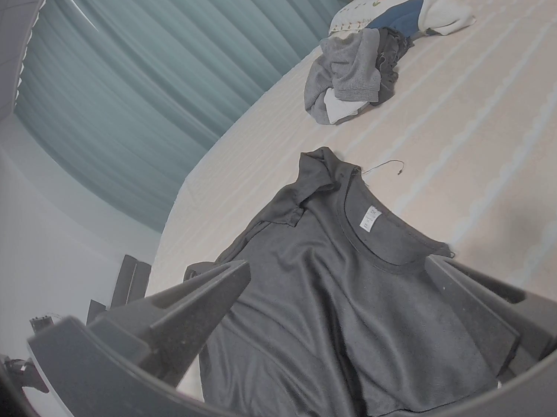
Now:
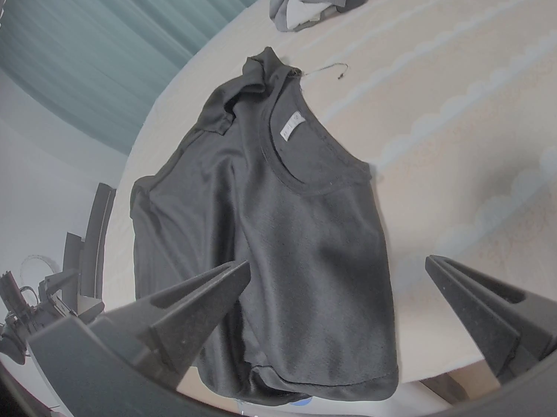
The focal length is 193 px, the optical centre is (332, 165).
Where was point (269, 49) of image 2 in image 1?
[325, 148]
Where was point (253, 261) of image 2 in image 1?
[370, 334]
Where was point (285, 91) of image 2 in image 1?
[351, 186]
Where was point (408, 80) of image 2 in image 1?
[455, 172]
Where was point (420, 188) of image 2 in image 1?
[484, 253]
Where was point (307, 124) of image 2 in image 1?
[384, 216]
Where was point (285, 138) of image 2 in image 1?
[367, 229]
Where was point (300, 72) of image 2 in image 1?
[360, 169]
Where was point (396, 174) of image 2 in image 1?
[467, 246]
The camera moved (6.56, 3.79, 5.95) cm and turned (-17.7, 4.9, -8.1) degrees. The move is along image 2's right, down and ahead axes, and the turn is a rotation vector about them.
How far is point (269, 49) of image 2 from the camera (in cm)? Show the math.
Same point in image 1: (325, 148)
Lens distortion: too large to triangulate
Depth by eye: about 24.4 cm
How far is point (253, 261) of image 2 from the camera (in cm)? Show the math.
Same point in image 1: (370, 334)
Lens distortion: too large to triangulate
Depth by eye: about 14.7 cm
